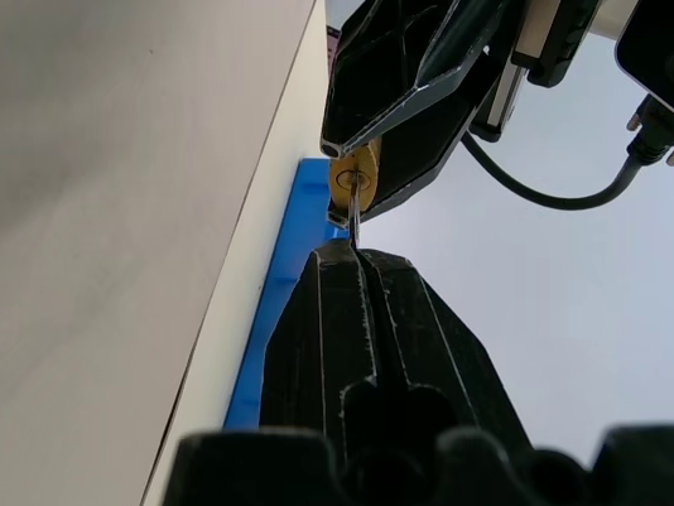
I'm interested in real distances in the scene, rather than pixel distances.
1. Calculate the distance from pixel <218, 501> to pixel <665, 58>.
13.7 cm
2. Pixel <218, 501> vs pixel <105, 249>: is the first one nearer the camera? Write 1 for yes and 0 for no.
1
3. Give the depth of pixel <425, 41> relative to the camera.
8.7 cm
4. Let me know the depth of pixel <499, 131>.
16.2 cm
5. Work out how far pixel <133, 172> is from pixel <105, 249>.
3.5 cm
